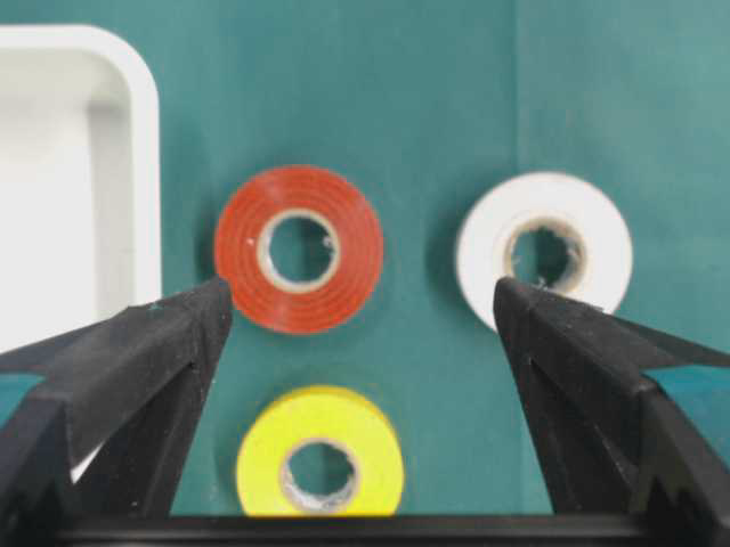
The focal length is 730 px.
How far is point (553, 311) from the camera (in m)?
0.133
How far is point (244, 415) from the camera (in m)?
0.341
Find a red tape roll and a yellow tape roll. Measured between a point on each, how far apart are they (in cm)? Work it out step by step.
Red tape roll: at (280, 194), depth ≈ 31.7 cm
Yellow tape roll: at (331, 415), depth ≈ 32.3 cm
Difference across the image ≈ 10.0 cm
Depth difference = 32.3 - 31.7 = 0.6 cm
Distance = sqrt(difference across the image^2 + depth difference^2) = sqrt(10.0^2 + 0.6^2) = 10.0 cm
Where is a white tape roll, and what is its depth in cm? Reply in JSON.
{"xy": [556, 202], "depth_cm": 31.8}
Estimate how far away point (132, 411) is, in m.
0.114
